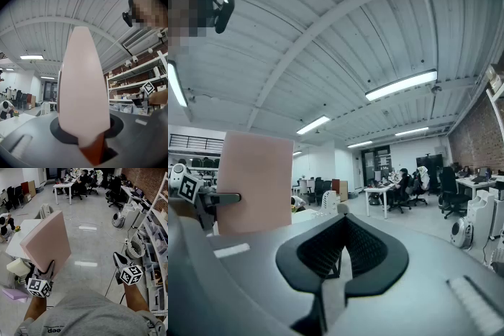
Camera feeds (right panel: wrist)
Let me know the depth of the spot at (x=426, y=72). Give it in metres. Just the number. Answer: 0.885
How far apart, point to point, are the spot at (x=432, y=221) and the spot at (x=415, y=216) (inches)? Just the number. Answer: 18.8
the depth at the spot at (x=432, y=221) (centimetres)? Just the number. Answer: 176.4
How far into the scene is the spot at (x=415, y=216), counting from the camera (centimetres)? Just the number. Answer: 222.9
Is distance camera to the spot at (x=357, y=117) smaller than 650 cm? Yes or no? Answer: yes
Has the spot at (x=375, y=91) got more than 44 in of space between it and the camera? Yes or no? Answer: yes
